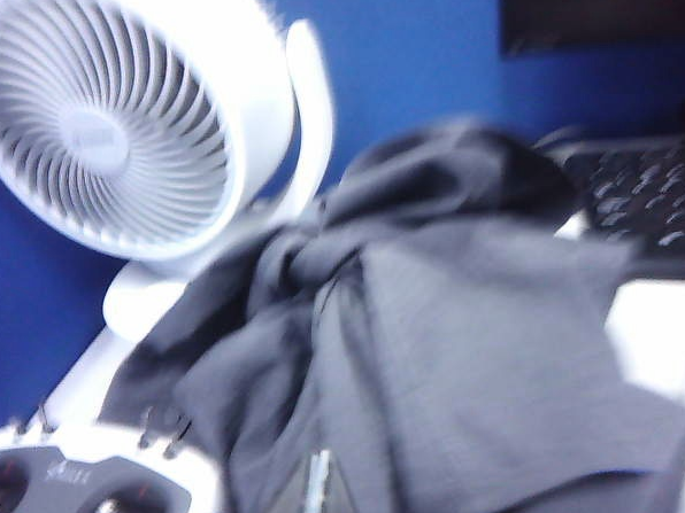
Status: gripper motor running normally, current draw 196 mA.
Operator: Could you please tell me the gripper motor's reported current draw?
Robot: The gripper motor's reported current draw is 196 mA.
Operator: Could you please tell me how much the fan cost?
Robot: I'm sorry, but I can't tell the fan's price from this photo.
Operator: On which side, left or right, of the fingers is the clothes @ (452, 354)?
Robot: Right.
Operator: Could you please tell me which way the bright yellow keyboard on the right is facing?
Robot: The keyboard on the right is actually black rather than yellow, and only part of it is in view.
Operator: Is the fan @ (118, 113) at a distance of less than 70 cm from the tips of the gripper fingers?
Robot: Yes.
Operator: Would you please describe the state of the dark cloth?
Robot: Crumpled and bunched up
